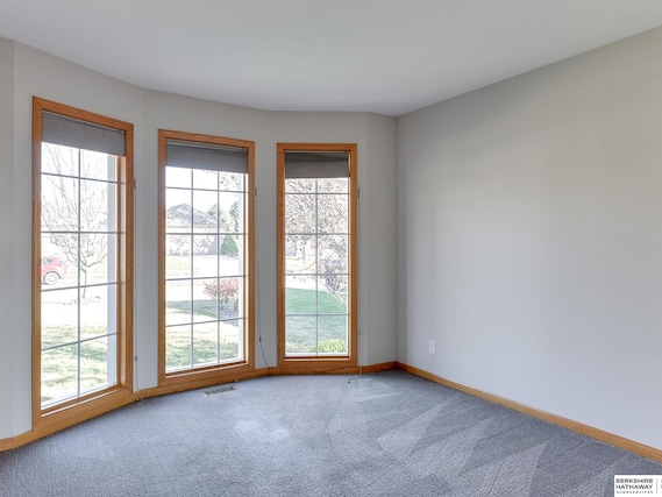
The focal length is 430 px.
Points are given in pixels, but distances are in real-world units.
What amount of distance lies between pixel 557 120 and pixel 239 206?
2700 mm

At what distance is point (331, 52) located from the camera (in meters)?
2.83

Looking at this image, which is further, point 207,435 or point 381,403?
point 381,403

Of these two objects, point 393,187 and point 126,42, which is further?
point 393,187

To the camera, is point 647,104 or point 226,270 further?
point 226,270

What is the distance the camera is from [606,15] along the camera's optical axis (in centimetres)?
240

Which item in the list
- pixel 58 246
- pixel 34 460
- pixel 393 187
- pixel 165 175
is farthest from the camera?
pixel 393 187

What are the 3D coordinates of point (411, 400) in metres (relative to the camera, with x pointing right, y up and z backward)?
(0.64, -1.23, -3.51)

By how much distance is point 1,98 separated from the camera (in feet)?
8.65

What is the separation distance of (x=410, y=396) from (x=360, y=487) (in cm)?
143

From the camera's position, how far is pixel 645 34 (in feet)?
8.61

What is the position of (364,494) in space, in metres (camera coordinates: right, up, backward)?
(0.17, -1.25, -2.21)

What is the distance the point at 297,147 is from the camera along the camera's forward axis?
164 inches

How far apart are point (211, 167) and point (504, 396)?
3.11m

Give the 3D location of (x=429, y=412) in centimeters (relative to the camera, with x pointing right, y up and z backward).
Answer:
(74, -123, -327)

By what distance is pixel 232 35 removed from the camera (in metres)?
2.58

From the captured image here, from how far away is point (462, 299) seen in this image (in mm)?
3776

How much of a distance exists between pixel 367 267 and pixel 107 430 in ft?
8.27

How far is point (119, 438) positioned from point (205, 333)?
1.22 m

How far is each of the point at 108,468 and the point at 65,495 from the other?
10.8 inches

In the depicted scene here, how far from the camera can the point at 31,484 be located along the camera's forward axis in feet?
7.49

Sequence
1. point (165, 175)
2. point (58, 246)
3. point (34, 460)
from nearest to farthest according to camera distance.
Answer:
point (34, 460), point (58, 246), point (165, 175)

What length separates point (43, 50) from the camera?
111 inches
